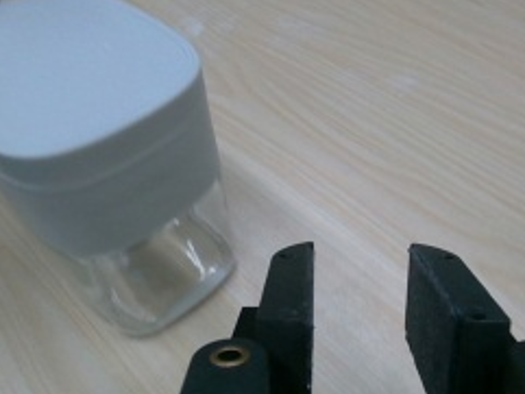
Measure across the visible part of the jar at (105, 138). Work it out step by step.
True span ≈ 7.3 cm
Edge pixels: (15, 207), (202, 65)
Apparent span = √((202 − 15)² + (207 − 65)²) = 235 px
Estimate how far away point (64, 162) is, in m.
0.129
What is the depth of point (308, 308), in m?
0.080
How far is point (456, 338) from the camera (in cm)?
7.6
